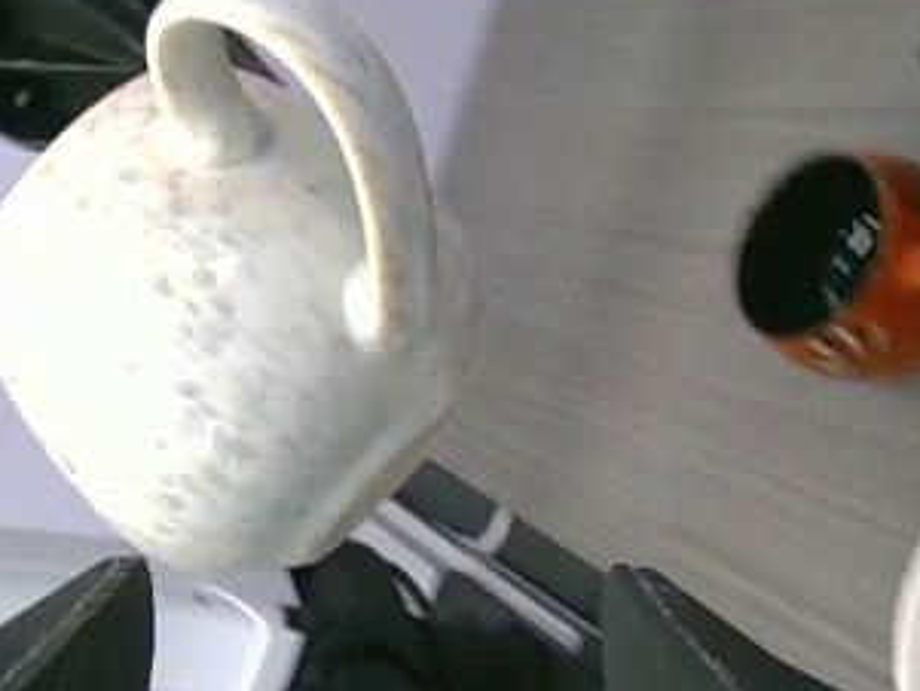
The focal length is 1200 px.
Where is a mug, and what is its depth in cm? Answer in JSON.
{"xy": [227, 304], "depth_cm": 21.3}
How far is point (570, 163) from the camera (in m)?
0.683
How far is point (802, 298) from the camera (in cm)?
46.1
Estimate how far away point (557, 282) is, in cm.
66.6
